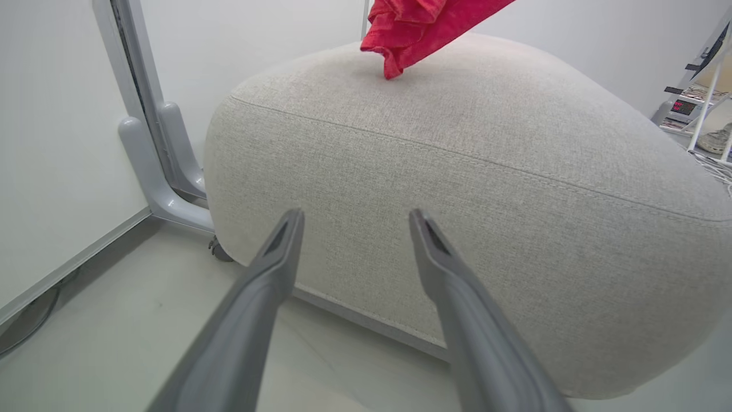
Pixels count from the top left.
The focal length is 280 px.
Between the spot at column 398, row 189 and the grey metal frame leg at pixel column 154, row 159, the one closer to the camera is the spot at column 398, row 189.
